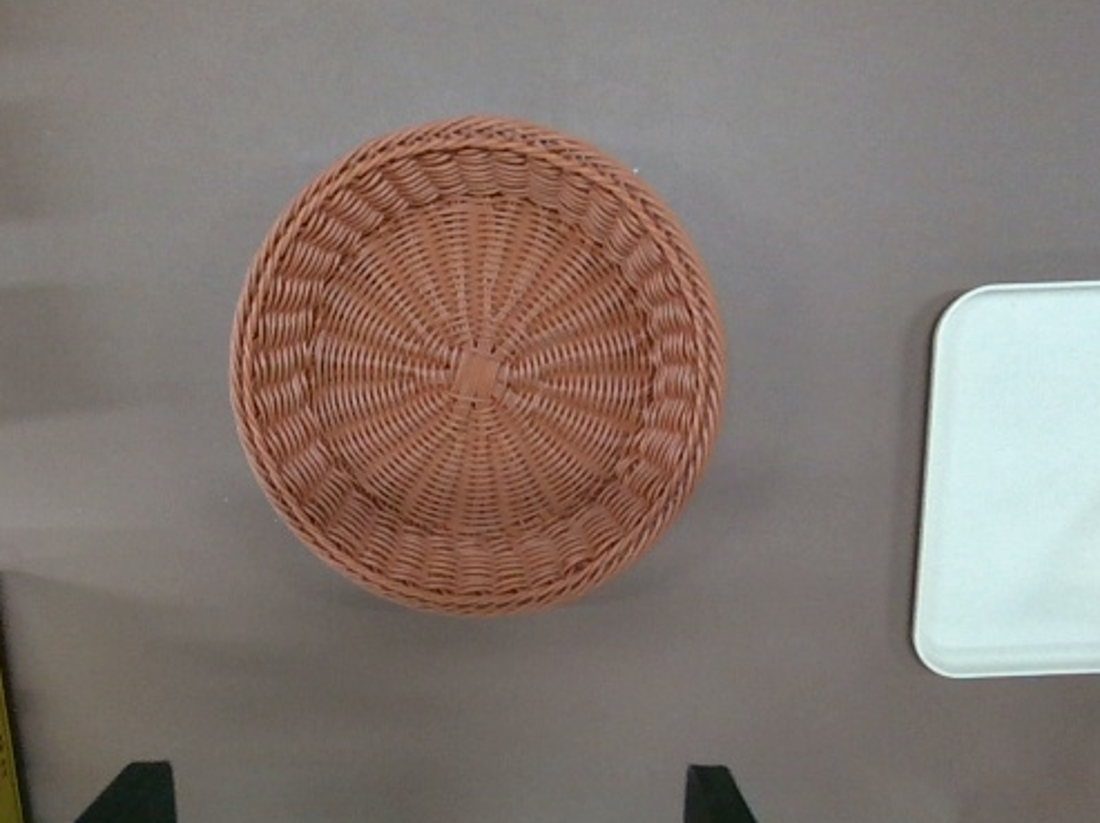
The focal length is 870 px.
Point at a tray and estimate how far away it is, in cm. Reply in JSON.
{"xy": [1031, 489], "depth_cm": 57.3}
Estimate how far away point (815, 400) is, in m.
0.565
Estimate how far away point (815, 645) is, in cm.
60.5
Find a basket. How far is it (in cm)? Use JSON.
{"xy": [478, 366], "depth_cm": 55.1}
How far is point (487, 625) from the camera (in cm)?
60.7
